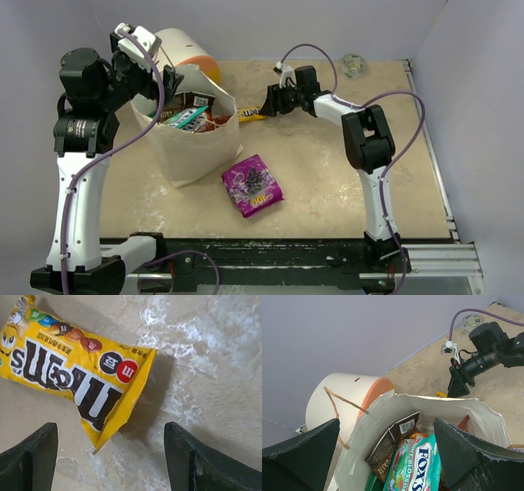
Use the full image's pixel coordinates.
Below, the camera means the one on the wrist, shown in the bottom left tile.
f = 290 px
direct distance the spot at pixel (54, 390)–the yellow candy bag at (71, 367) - 2.4 centimeters
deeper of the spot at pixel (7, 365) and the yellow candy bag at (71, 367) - The spot at pixel (7, 365)
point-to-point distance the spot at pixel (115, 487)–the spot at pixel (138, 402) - 5.5 centimeters
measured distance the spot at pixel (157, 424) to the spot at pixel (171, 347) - 4.5 centimeters
